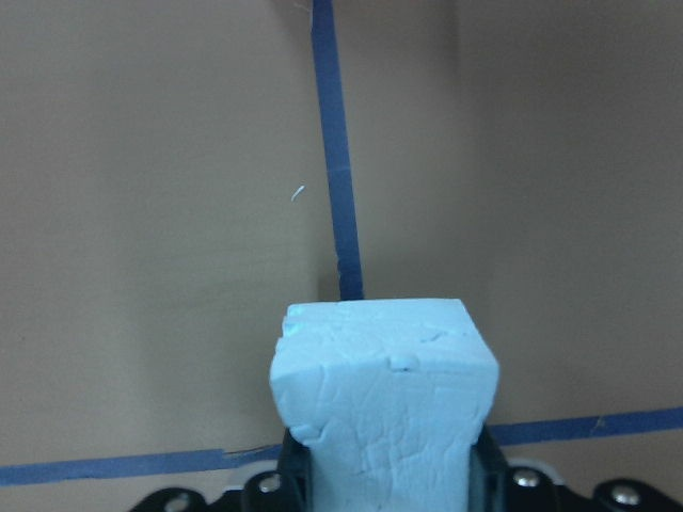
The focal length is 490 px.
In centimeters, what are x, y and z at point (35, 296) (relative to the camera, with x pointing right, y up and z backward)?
(-13.5, -1.7, -21.6)

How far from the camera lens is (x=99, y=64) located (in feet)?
0.663

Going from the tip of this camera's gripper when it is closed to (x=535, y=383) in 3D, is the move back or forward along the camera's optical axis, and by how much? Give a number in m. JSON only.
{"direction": "forward", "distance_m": 0.054}

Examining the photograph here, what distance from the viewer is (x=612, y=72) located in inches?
7.74

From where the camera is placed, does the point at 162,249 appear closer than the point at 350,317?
No

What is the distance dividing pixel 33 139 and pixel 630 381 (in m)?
0.274

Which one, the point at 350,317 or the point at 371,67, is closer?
the point at 350,317

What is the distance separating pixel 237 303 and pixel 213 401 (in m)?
0.046

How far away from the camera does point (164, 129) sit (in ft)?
0.672

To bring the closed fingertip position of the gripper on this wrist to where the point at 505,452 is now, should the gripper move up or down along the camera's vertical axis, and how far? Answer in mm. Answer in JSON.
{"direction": "down", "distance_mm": 29}

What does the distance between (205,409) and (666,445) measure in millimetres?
204

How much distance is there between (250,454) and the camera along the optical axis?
22.2 centimetres

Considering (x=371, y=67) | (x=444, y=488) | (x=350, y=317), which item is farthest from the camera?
(x=371, y=67)

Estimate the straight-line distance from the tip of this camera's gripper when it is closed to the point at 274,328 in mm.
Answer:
74

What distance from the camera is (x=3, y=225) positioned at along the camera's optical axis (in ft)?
0.695

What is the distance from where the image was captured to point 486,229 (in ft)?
0.678

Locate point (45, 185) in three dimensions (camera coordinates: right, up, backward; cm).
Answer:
(-12.7, 3.1, -20.9)

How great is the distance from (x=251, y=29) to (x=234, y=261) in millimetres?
95

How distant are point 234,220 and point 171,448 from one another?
108mm

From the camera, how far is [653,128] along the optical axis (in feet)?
0.653

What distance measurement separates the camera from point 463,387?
0.128m

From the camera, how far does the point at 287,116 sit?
20.3cm

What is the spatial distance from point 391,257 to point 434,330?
68mm

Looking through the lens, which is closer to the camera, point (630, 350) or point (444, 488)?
point (444, 488)

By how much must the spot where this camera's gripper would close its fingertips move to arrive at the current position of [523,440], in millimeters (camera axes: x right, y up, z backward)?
(66, -23, -58)

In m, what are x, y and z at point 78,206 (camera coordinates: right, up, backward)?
(-0.113, 0.022, -0.210)

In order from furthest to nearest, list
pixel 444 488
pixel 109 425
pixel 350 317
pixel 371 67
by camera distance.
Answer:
pixel 109 425 > pixel 371 67 > pixel 350 317 > pixel 444 488
